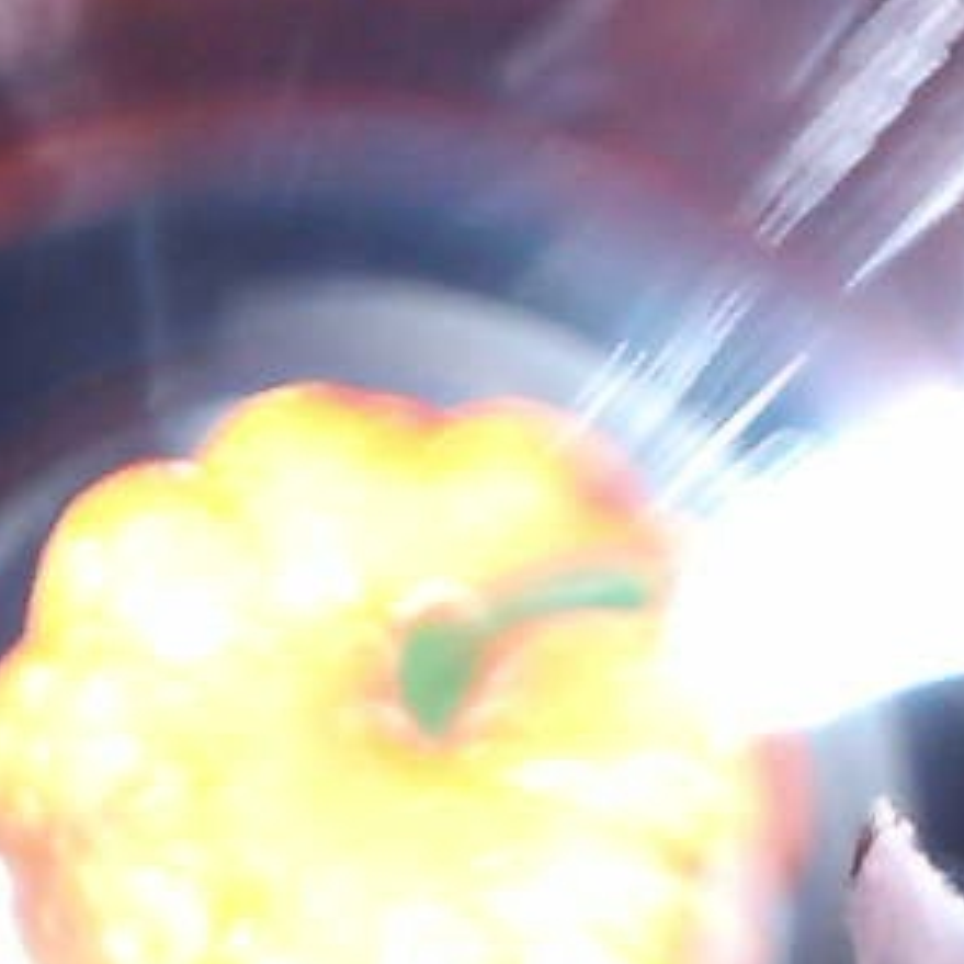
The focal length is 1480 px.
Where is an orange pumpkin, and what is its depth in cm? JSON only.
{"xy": [251, 679], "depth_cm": 13.2}
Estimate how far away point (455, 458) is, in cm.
13.8
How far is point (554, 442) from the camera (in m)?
0.138
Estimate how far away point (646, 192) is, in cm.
19.8
